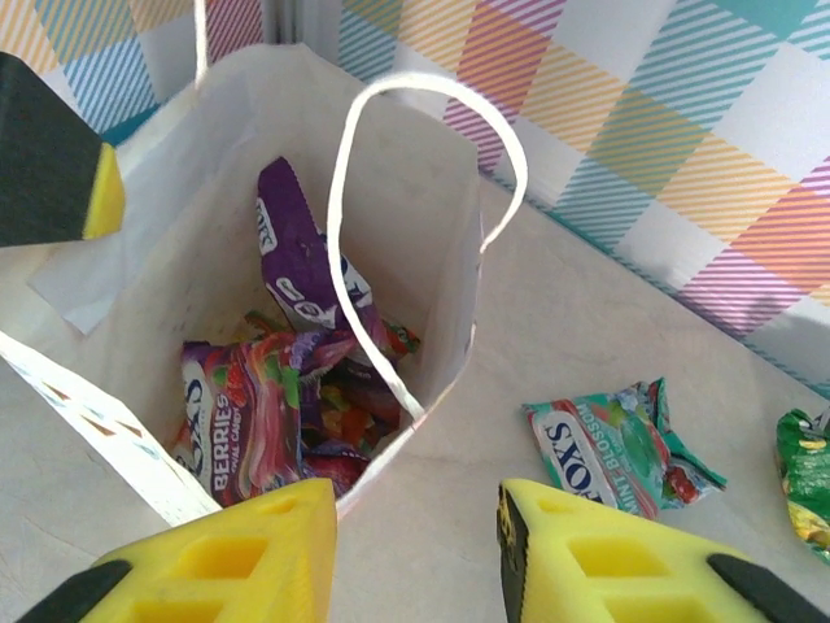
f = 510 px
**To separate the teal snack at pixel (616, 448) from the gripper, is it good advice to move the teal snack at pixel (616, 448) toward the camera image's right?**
Yes

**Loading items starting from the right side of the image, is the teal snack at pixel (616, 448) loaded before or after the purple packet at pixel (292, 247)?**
Before

